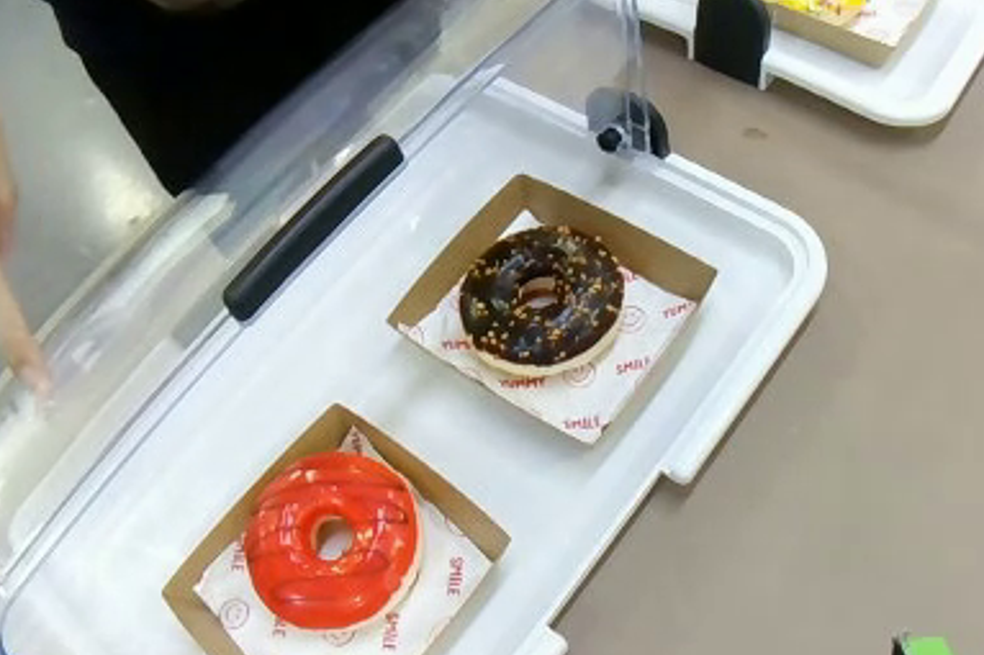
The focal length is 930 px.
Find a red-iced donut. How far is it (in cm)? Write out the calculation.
Location: (314, 592)
Endpoints: (332, 453), (332, 628)
Size in pixels = 628 - 453 = 175 px
Physical size ≈ 9.0 cm
Depth = focal length × physical size / size in pixels = 930 × 9.0 / 175 = 47.8 cm
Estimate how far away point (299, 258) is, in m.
0.338
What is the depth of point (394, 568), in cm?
44.5
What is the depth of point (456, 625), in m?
0.456
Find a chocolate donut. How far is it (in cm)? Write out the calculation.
Location: (525, 335)
Endpoints: (461, 300), (623, 300)
Size in pixels = 623 - 461 = 162 px
Physical size ≈ 9.1 cm
Depth = focal length × physical size / size in pixels = 930 × 9.1 / 162 = 52.2 cm
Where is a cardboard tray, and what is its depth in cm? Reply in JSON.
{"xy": [337, 419], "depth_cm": 48.7}
